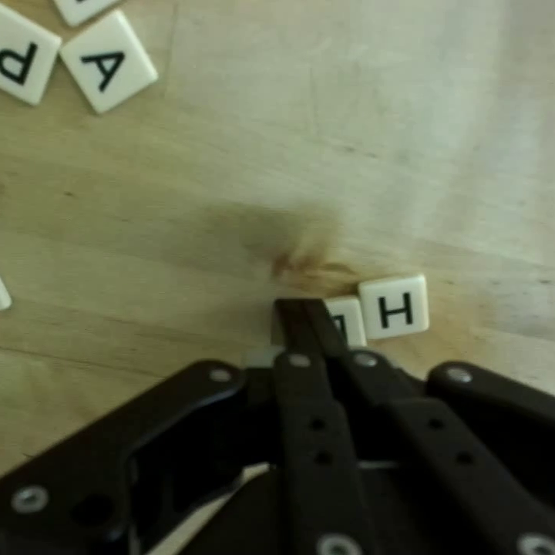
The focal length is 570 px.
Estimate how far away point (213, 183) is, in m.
0.16
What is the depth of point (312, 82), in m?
0.14
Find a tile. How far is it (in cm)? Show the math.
Location: (109, 61)
Endpoints: (76, 83), (140, 42)
Span in the image = √((140 - 76)² + (83 - 42)²) = 76 px
Real span ≈ 1.9 cm
Depth = focal length · real span / span in the image = 570 · 1.9 / 76 = 14.2 cm
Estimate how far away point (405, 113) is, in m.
0.14
